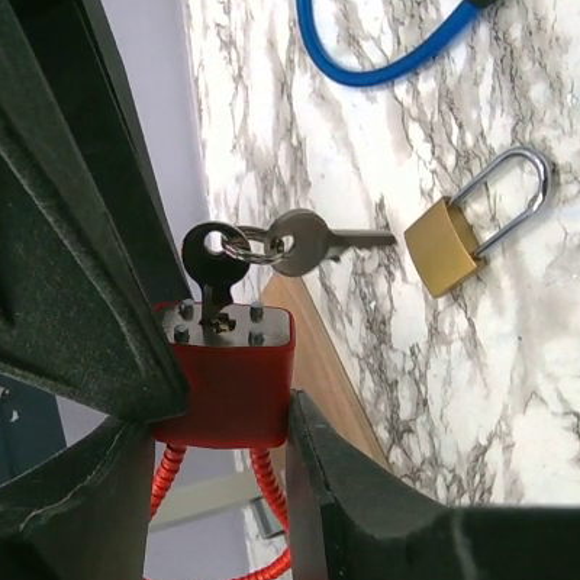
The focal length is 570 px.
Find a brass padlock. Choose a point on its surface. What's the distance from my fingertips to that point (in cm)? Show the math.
Where the fingertips would meet: at (223, 402), depth ≈ 14.9 cm
Brass padlock: at (448, 254), depth ≈ 38.9 cm
Ahead = object depth - fingertip depth = 38.9 - 14.9 = 24.0 cm
Right of the fingertips ≈ 14.5 cm
Down from the fingertips ≈ -7.1 cm
Total distance = √(ahead² + right² + down²) = √(24.0² + 14.5² + (-7.1)²) = 28.9 cm
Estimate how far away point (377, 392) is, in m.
0.498
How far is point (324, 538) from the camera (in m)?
0.070
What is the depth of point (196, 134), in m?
0.751
